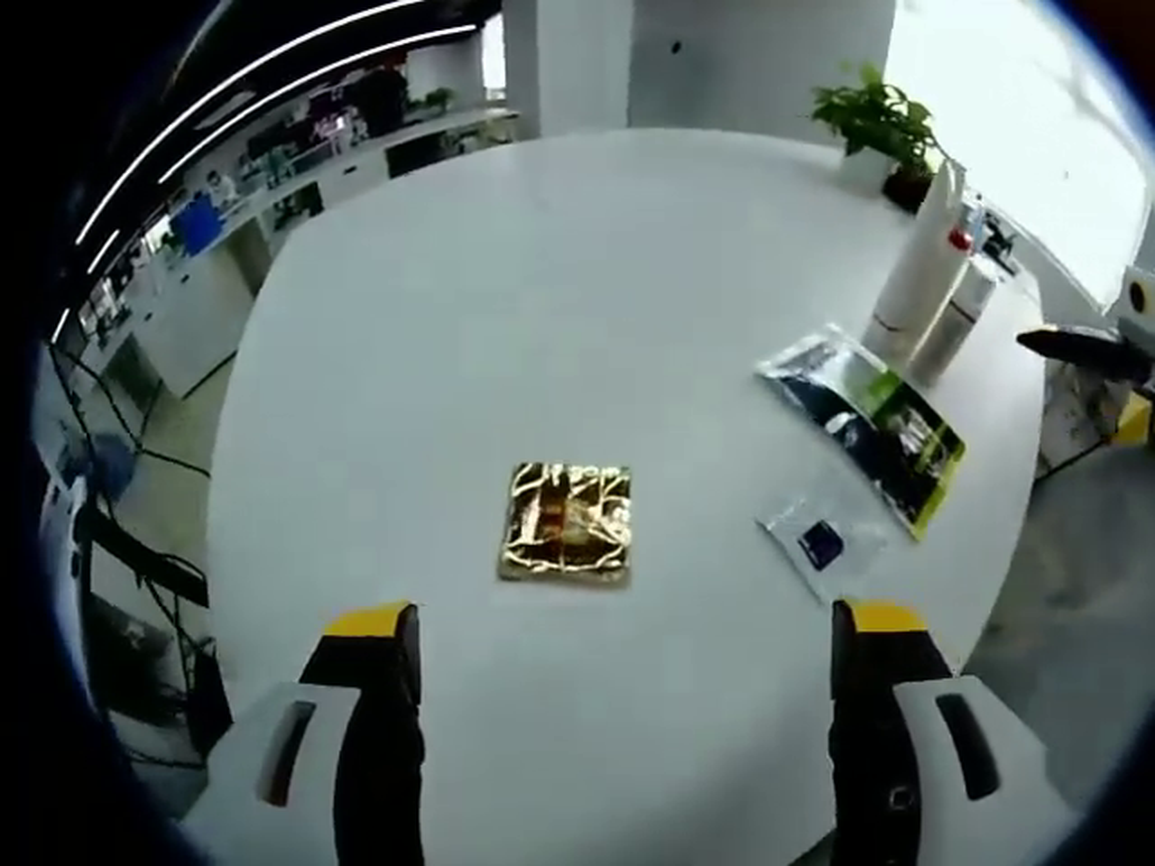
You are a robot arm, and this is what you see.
Q: How wide should I open the fingers to get around the gold foil packet? (Unit: centimeters)
A: 6.1
Q: Depth estimate for the tall white squeeze tube @ (899, 323), please. (Unit: centimeters)
A: 23.3
Q: The gold foil packet is how far from the camera? (Unit: centimeters)
A: 18.6
